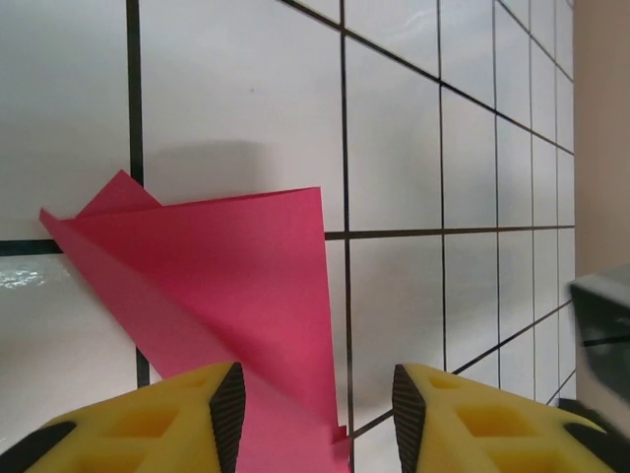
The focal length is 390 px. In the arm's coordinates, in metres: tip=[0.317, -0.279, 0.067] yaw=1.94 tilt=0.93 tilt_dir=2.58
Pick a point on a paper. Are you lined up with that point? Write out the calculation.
Paper: pixel (209, 281)
Going straight down, the gripper lands at: (197, 343)
Error right in the picture ≈ 0.004 m
Error up in the picture ≈ 0.021 m
Picture right, in the arm's axes = (cos(yaw), sin(yaw)) = (cos(1.94), sin(1.94)) = (-0.361, 0.933)
Picture up, in the arm's axes = (-sin(yaw), cos(yaw)) = (-0.933, -0.361)
Move = error right × picture right + error up × picture up = 0.004 × (-0.361, 0.933) + 0.021 × (-0.933, -0.361) = (-0.021, -0.004) m
New position = tip + move = (0.317, -0.279) + (-0.021, -0.004) = (0.296, -0.283) m
Length of the move = √((-0.021)² + (-0.004)²) = 0.021 m
Lined up (within 0.02 m)? 0.021 ≥ 0.02, so no
